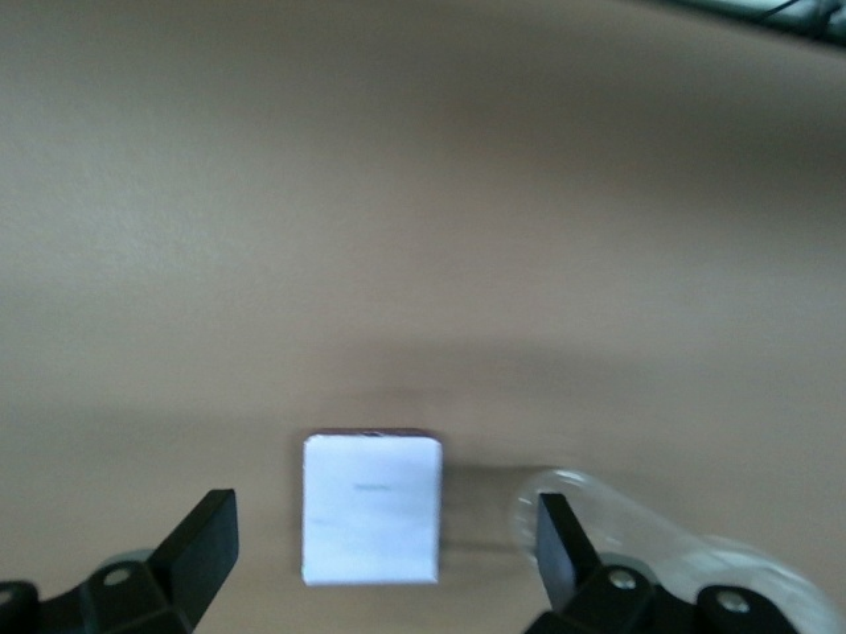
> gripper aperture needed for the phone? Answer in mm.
about 78mm
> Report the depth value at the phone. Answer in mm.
about 288mm
